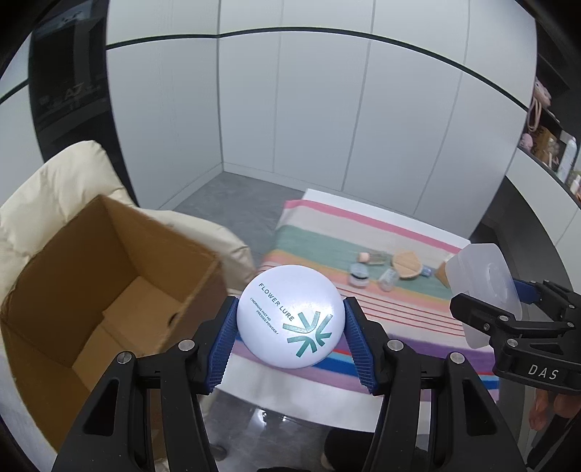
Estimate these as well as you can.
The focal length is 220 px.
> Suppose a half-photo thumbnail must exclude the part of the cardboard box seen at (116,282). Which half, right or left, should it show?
right
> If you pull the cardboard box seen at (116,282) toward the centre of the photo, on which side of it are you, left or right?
right
